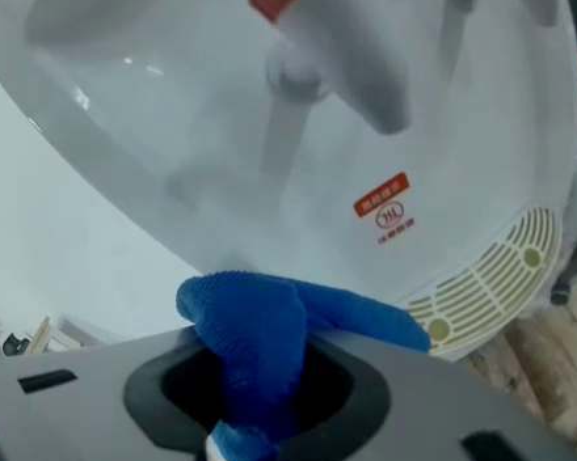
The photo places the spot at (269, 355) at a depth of 6.7 cm.
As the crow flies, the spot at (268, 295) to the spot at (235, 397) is 4.3 cm.
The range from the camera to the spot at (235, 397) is 6.2 cm.
